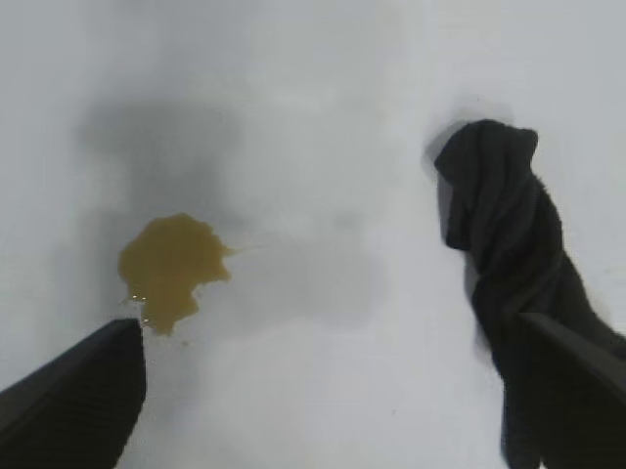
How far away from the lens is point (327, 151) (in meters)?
0.277

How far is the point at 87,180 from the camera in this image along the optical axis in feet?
0.974

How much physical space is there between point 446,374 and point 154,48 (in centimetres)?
24.8

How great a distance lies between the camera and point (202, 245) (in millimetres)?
280

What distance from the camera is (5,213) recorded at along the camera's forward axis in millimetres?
301

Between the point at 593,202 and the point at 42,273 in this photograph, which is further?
the point at 42,273

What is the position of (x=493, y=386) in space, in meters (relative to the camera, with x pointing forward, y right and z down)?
(0.246, 0.086, 0.079)

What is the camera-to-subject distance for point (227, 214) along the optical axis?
281 millimetres

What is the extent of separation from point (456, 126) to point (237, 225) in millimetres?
130

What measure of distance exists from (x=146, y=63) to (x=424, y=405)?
0.812ft

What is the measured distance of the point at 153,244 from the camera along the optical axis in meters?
0.285

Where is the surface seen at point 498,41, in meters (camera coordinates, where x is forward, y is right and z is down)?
(0.270, 0.097, -0.097)

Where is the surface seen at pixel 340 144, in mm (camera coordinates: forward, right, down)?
(276, 14, -44)

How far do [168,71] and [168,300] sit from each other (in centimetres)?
13.5

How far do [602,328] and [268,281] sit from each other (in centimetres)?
16.2

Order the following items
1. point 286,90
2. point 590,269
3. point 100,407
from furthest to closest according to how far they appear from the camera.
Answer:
1. point 286,90
2. point 590,269
3. point 100,407

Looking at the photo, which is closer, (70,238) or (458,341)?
(458,341)

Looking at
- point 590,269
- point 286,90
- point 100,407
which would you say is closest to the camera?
point 100,407

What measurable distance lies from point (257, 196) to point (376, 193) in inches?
2.58

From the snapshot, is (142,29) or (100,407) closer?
(100,407)

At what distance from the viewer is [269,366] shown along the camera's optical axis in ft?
0.866

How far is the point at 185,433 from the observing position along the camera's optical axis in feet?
0.871

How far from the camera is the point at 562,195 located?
0.252m
